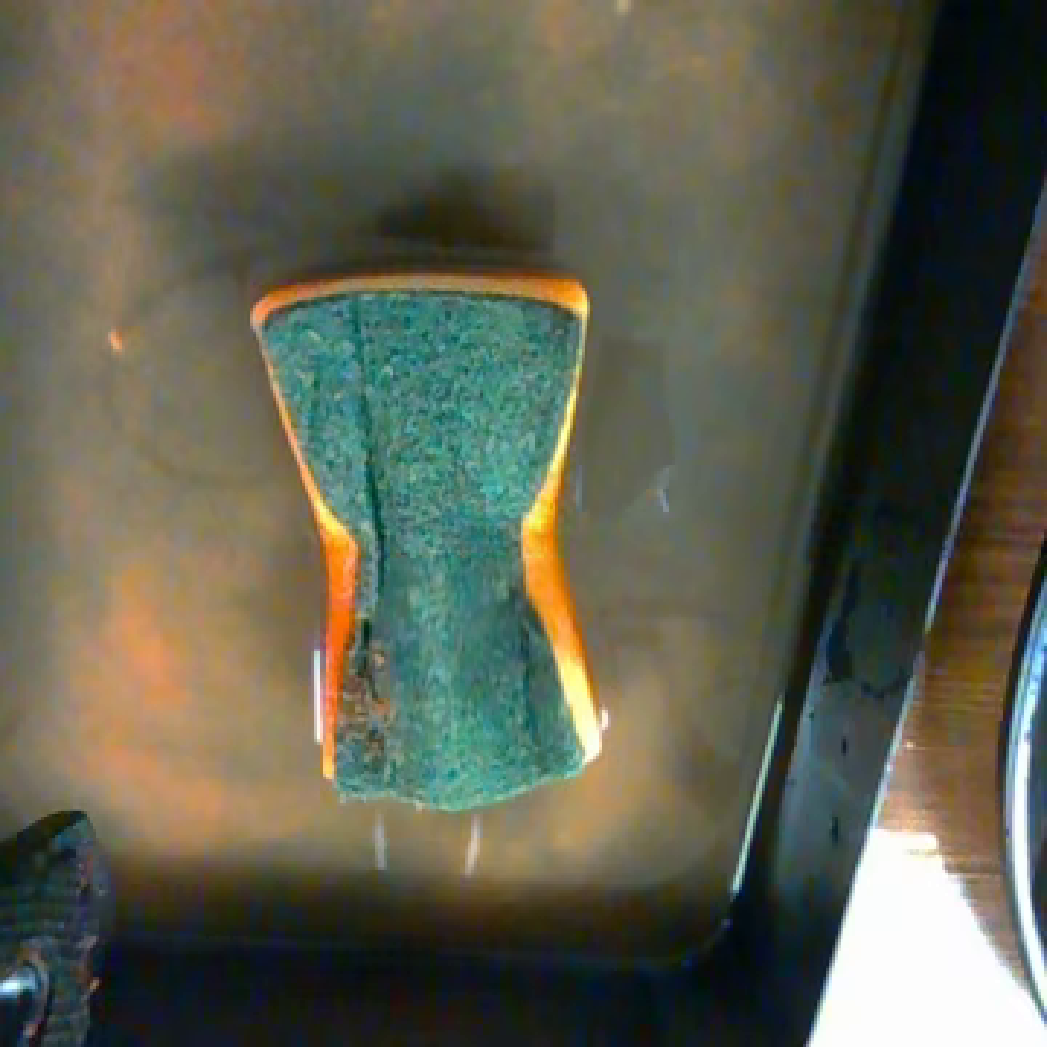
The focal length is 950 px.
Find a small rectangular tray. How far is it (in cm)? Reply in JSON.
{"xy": [27, 437], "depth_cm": 17.8}
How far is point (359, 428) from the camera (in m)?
0.155
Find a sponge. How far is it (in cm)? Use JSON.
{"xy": [434, 539], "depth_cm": 16.3}
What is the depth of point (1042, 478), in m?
0.202
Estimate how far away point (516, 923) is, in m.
0.219
